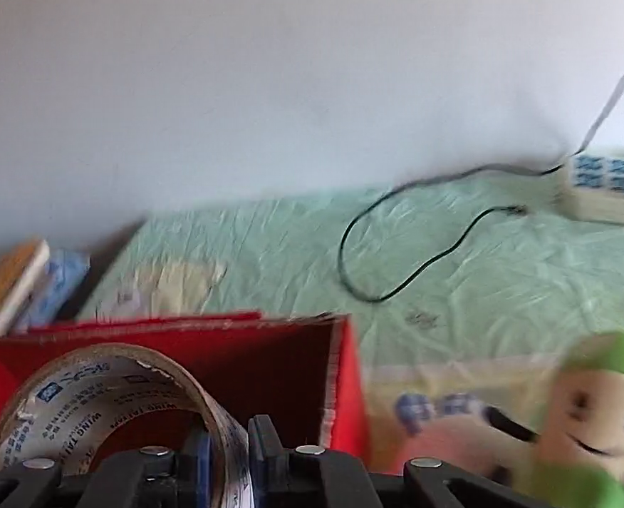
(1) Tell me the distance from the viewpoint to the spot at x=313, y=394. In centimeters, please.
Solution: The spot at x=313, y=394 sits about 34.7cm away.
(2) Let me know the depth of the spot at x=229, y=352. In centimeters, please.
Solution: Close to 33.5cm.
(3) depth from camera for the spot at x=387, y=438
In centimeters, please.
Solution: The camera is 38.0cm from the spot at x=387, y=438.
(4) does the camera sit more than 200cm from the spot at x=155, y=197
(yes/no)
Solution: No.
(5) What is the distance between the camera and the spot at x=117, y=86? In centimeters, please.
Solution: Around 64.9cm.
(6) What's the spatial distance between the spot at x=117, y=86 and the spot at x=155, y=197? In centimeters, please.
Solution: They're about 17.5cm apart.
